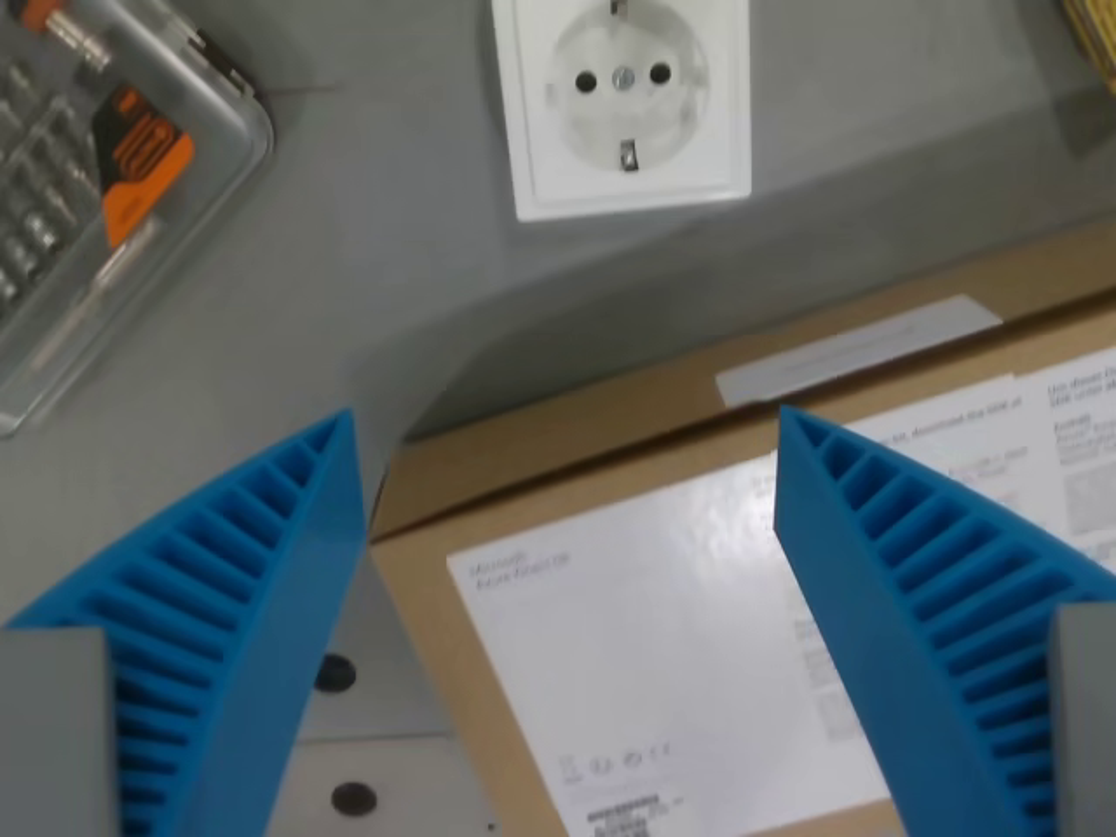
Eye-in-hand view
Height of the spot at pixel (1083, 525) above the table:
2.4 in
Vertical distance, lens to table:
12.4 in
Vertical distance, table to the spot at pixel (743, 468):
2.4 in
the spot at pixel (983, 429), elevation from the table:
2.4 in
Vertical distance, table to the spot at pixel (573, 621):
2.4 in
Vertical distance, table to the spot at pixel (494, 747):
2.5 in
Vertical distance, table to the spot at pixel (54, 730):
9.8 in
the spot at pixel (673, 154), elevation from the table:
1.9 in
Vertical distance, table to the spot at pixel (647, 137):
1.5 in
